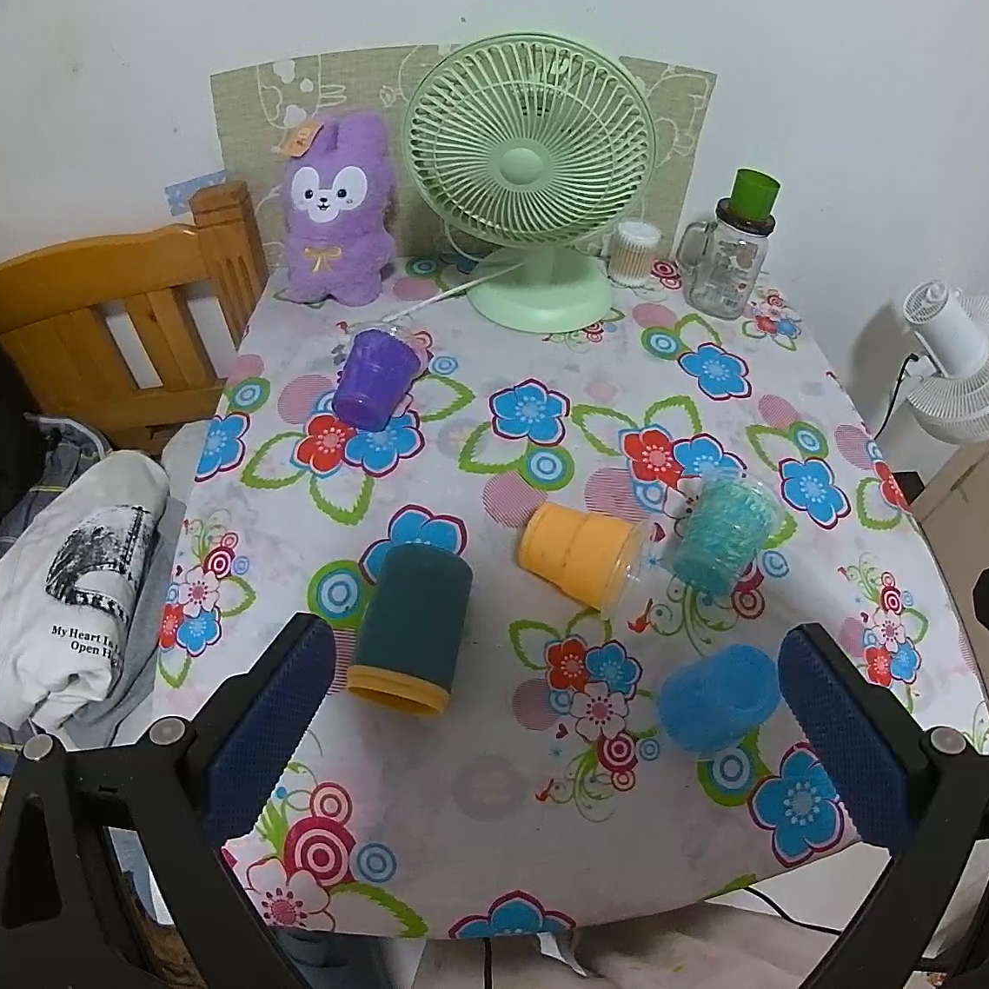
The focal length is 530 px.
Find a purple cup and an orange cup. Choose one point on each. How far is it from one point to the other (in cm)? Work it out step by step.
Purple cup: pixel (381, 367), depth ≈ 44.5 cm
Orange cup: pixel (580, 551), depth ≈ 35.5 cm
Offset in the image plane ≈ 22.1 cm
Depth offset = 44.5 − 35.5 = 9.0 cm
Total distance = √(offset in the image plane² + depth offset²) = √(22.1² + 9.0²) = 23.9 cm
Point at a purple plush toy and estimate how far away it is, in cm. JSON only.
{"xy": [338, 245], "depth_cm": 52.0}
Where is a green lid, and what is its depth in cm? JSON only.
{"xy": [753, 190], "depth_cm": 50.7}
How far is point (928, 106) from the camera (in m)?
0.51
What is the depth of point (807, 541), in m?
0.45
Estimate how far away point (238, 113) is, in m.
0.44
